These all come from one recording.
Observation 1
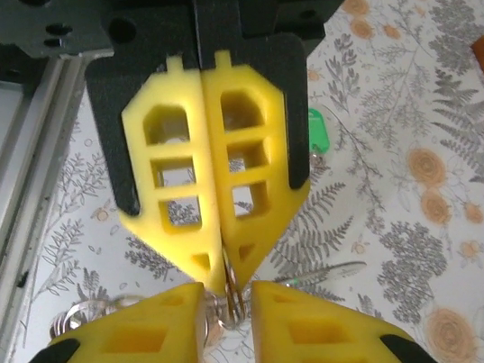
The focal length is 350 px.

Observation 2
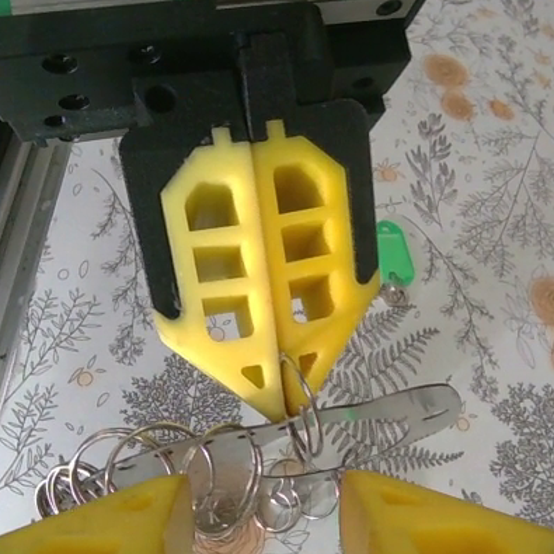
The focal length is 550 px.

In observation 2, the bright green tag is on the right.
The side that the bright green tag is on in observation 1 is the right.
